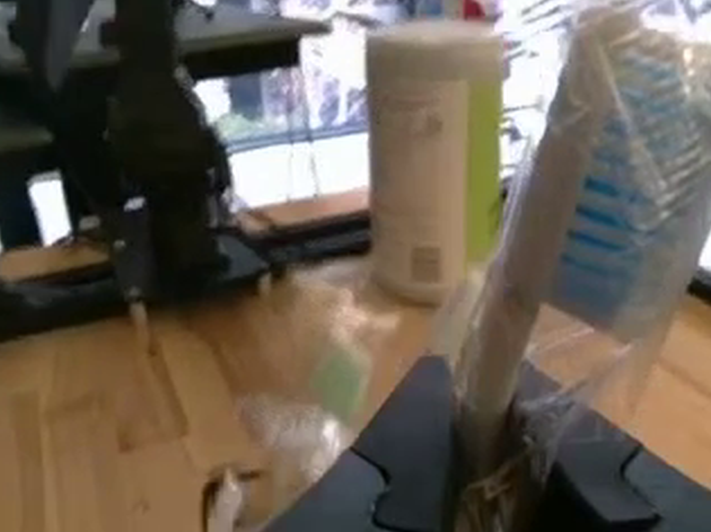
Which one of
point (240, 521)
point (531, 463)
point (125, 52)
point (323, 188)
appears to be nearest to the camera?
point (531, 463)

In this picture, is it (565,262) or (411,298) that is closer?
(565,262)

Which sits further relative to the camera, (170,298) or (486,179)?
(170,298)

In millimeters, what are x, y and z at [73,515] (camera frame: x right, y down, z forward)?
(-154, 137, 412)

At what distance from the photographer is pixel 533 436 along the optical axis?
77mm

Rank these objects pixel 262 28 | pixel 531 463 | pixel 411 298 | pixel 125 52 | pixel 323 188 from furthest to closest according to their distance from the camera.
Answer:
pixel 262 28, pixel 323 188, pixel 411 298, pixel 125 52, pixel 531 463

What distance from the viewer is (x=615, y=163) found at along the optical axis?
75 mm

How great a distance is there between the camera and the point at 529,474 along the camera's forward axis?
0.248 feet

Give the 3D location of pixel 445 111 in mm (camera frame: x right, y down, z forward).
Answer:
(67, -114, 531)

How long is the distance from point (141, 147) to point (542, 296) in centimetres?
52.9

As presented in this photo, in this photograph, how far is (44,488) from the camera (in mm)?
432

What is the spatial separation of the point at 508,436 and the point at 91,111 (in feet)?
3.075

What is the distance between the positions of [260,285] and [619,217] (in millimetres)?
574

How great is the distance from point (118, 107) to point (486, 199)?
0.956ft

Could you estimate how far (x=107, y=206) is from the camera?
976 mm

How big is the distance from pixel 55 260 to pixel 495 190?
16.40 inches

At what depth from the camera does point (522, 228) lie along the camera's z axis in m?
0.080

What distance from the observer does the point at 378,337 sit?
560 mm

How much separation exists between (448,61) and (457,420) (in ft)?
1.534

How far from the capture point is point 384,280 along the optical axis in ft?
2.022

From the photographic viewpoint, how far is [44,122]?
3.011ft

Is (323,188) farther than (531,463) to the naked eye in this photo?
Yes

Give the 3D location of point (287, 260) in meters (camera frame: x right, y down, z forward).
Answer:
(-0.059, -0.005, 0.661)
